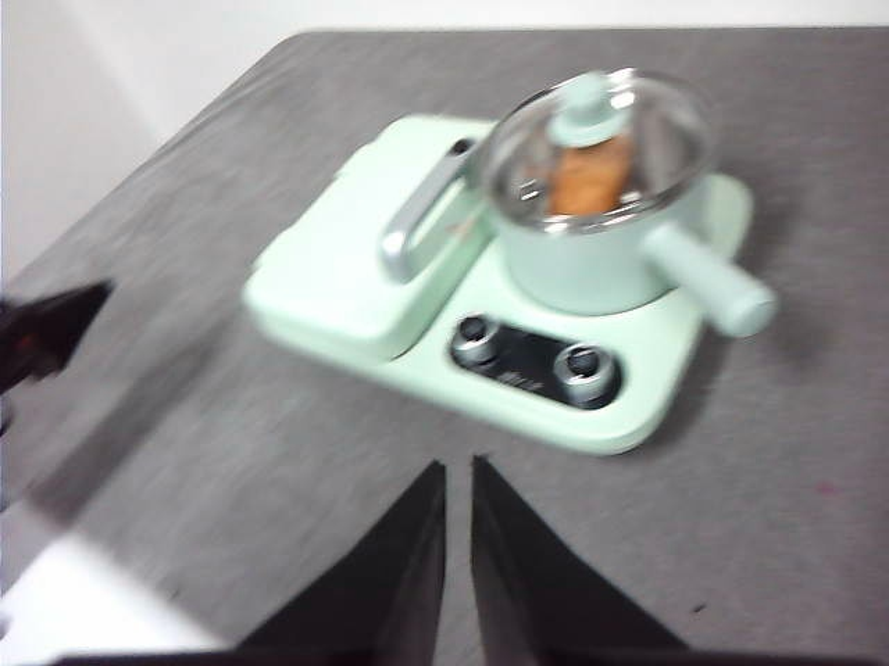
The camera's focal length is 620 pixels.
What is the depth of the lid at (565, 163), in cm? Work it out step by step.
Real size ≈ 15.0 cm
Edge pixels: (490, 195), (706, 105)
Size in the image = √((706 - 490)² + (195 - 105)²) = 234 px
Depth = focal length × real size / size in the image = 620 × 15.0 / 234 = 39.7 cm
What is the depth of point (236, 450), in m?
0.531
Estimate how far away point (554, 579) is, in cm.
7.9
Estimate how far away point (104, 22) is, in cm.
124.5
